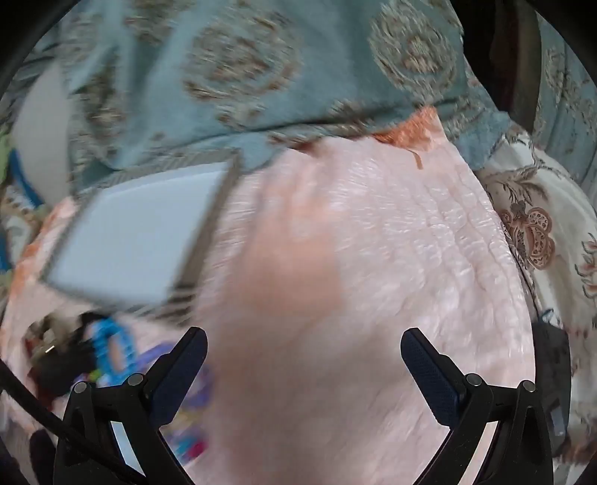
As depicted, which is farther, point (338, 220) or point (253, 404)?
point (338, 220)

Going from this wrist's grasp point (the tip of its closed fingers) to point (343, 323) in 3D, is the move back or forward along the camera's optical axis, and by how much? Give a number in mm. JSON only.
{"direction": "forward", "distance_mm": 27}

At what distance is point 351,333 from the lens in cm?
15.2

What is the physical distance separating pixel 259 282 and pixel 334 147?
197 millimetres

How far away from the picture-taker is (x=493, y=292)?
0.489ft

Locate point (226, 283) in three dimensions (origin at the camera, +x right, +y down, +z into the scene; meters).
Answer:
(-0.061, 0.016, 0.183)

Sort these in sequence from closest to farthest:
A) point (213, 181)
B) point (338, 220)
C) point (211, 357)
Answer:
point (211, 357), point (338, 220), point (213, 181)

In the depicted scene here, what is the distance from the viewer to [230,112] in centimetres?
29.5

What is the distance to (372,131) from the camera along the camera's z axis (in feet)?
0.950

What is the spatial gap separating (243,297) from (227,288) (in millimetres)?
19

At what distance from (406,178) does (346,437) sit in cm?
27.6

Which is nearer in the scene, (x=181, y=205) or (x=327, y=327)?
(x=327, y=327)

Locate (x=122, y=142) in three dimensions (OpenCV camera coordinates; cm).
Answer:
(-35.8, -24.6, 30.9)

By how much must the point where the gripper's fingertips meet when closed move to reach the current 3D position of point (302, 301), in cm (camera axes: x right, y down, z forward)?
(0.0, -0.9, 4.1)

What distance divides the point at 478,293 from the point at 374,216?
0.126 metres

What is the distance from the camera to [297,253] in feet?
0.654

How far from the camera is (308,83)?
10.64 inches

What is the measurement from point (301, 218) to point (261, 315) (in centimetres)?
10.5

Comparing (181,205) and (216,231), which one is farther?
(181,205)

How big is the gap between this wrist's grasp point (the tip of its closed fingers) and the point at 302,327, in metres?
0.029

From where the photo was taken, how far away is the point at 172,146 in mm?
313

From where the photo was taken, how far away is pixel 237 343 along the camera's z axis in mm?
151

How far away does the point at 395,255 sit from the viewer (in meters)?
0.190

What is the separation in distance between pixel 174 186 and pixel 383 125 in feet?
1.067

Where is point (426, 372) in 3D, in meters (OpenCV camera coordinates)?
(0.051, 0.044, 0.076)

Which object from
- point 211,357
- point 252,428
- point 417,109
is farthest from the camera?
point 417,109

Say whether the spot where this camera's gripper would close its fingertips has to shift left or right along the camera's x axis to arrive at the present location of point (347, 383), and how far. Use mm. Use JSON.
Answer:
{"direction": "right", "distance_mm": 29}
